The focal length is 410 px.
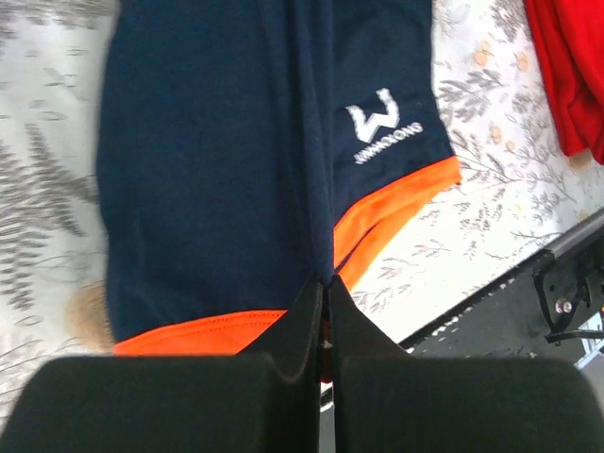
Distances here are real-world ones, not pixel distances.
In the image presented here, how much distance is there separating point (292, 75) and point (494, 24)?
0.20m

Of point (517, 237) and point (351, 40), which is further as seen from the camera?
point (517, 237)

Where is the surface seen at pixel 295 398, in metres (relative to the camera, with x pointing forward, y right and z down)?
(0.046, -0.001, 0.020)

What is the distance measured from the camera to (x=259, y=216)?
231 mm

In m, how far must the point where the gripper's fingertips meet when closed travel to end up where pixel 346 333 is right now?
0.06

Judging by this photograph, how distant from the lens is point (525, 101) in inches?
13.11

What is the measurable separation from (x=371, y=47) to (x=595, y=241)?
28.6cm

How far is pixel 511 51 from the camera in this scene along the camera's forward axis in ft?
1.06

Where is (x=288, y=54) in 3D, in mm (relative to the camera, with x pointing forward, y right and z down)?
(230, -7, -97)

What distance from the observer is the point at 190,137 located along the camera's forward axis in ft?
0.73

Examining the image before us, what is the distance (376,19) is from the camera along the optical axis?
0.26 meters

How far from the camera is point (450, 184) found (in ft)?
0.94

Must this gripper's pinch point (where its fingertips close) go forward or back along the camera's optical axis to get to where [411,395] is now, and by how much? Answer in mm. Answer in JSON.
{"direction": "back", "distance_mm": 117}

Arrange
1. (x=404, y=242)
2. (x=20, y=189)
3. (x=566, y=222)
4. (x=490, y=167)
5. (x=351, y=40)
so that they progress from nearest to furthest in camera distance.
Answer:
(x=20, y=189), (x=351, y=40), (x=404, y=242), (x=490, y=167), (x=566, y=222)

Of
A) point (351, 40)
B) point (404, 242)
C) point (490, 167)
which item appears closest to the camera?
point (351, 40)

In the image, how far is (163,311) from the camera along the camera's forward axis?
0.22 metres

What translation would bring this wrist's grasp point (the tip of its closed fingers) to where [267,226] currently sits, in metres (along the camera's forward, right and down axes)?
(0.083, -0.029, -0.021)

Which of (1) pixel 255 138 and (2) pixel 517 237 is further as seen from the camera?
(2) pixel 517 237

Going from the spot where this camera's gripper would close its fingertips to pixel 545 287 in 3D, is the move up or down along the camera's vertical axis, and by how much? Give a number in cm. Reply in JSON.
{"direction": "down", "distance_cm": 3.4}

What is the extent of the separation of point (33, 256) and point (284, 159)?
0.14 m

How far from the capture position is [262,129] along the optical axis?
23.1cm

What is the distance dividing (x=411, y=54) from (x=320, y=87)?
0.254ft

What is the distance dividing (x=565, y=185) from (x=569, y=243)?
5.4 cm

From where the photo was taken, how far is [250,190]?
230mm

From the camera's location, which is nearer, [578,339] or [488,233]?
[488,233]

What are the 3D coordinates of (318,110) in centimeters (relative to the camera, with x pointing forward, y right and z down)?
(24.0, 1.0, -6.8)
